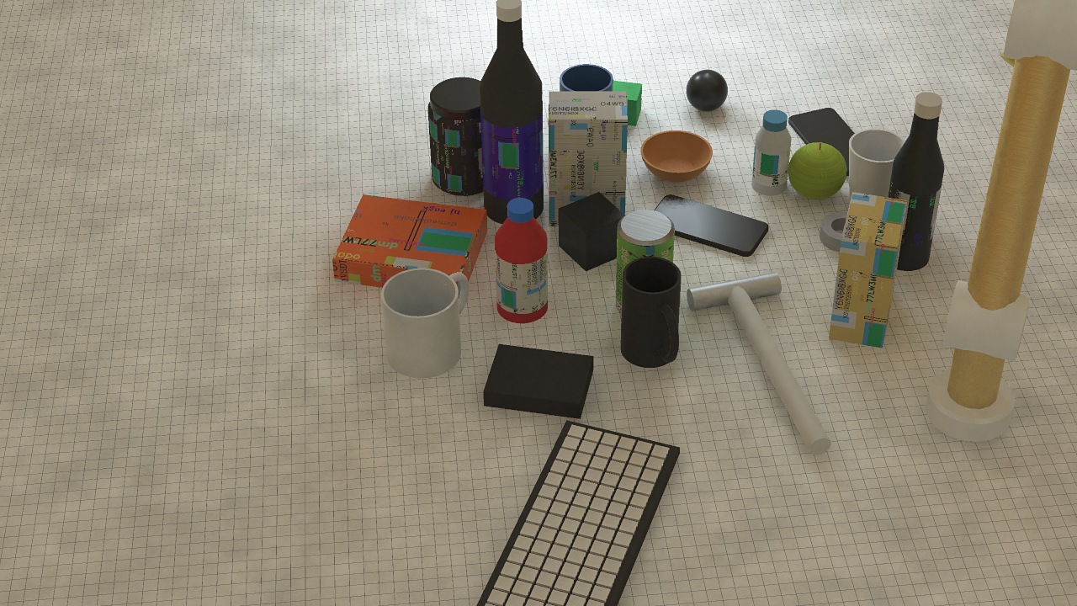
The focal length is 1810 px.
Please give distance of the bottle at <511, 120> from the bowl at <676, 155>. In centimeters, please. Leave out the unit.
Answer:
30
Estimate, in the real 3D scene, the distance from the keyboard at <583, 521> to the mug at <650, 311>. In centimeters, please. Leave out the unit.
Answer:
27
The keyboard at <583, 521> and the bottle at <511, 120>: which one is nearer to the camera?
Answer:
keyboard
